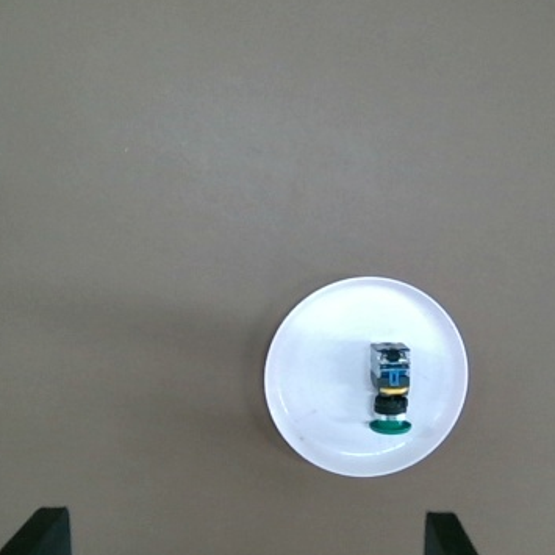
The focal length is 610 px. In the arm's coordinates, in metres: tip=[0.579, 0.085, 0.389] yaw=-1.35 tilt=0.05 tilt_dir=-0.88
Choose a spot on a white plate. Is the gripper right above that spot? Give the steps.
White plate: pixel (318, 390)
Going straight down, the gripper lands at: (259, 331)
Error right in the image: about 0.052 m
Error up in the image: about -0.055 m
Image right, in the arm's axes = (cos(yaw), sin(yaw)) = (cos(-1.35), sin(-1.35)) = (0.219, -0.976)
Image up, in the arm's axes = (-sin(yaw), cos(yaw)) = (0.976, 0.219)
Move = error right * image right + error up * image up = 0.052 * (0.219, -0.976) + (-0.055) * (0.976, 0.219) = (-0.042, -0.063) m
Target = tip + move = (0.579, 0.085) + (-0.042, -0.063) = (0.537, 0.022) m
Distance to move = sqrt((-0.042)^2 + (-0.063)^2) = 0.076 m
Lined up (within 0.02 m)? 0.076 >= 0.02, so no
